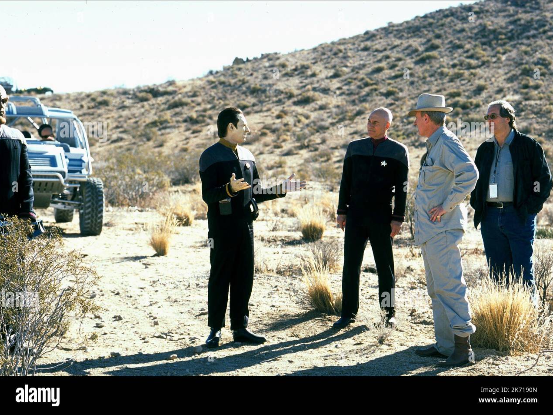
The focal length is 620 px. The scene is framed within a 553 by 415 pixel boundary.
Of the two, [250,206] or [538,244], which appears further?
[538,244]

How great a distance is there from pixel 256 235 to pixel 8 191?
751 cm

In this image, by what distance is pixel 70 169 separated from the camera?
11906 mm

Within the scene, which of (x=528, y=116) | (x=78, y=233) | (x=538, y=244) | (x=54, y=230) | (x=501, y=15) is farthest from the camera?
(x=501, y=15)

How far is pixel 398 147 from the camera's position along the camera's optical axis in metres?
5.97

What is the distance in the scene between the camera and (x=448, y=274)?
4.74 meters

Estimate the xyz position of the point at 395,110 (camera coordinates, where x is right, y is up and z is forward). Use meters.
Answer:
(6.67, 5.45, 34.94)

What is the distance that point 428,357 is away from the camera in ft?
17.1

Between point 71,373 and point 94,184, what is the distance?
24.3 ft

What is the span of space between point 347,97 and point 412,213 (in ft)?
88.7

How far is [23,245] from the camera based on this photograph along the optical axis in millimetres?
4422

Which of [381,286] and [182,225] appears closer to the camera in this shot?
[381,286]

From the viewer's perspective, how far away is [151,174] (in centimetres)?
2045

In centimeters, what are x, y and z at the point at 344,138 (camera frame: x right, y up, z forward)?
(355, 355, 3231)

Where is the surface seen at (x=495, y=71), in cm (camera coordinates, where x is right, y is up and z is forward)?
(1300, 804, 3697)

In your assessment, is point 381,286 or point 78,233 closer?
point 381,286

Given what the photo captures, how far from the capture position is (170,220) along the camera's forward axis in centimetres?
1135

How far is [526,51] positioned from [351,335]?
36.8 metres

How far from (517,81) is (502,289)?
32.8m

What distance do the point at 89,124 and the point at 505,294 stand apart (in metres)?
38.9

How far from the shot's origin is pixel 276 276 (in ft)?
28.9

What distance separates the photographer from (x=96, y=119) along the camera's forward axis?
42.3 m

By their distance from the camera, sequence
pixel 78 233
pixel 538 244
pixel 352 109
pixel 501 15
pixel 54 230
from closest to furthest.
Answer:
pixel 54 230 < pixel 538 244 < pixel 78 233 < pixel 352 109 < pixel 501 15
